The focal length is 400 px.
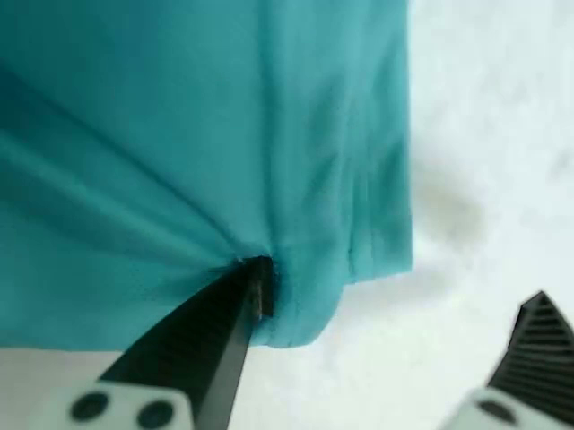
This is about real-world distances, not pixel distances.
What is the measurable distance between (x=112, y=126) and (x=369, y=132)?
7.0 centimetres

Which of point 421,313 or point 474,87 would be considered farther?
point 421,313

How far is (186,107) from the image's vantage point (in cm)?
10.9

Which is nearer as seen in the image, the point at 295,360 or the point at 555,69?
the point at 555,69

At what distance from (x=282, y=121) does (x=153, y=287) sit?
69 millimetres

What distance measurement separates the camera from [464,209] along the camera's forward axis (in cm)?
12.1

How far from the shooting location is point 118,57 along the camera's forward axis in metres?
0.103

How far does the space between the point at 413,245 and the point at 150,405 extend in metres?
0.087

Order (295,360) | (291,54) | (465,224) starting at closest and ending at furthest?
1. (291,54)
2. (465,224)
3. (295,360)

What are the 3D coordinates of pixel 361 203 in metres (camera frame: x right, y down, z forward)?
(0.019, -0.003, 0.119)

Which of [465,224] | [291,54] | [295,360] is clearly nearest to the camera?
[291,54]

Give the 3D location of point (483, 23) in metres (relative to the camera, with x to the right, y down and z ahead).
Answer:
(0.047, -0.048, 0.101)

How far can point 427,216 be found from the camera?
0.123 m

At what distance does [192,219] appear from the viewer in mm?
122

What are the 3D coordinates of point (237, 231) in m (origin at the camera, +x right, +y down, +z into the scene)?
(-0.018, 0.005, 0.123)

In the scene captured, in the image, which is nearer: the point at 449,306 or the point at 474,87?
the point at 474,87

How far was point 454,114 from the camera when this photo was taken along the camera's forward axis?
11.0 cm

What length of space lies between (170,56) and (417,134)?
0.225 ft

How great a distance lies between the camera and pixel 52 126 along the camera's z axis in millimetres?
111

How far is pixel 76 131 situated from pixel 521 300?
14.6 centimetres

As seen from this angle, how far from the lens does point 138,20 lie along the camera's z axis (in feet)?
0.326

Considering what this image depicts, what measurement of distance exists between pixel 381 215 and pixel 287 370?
0.071 m

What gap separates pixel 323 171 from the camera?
0.371ft
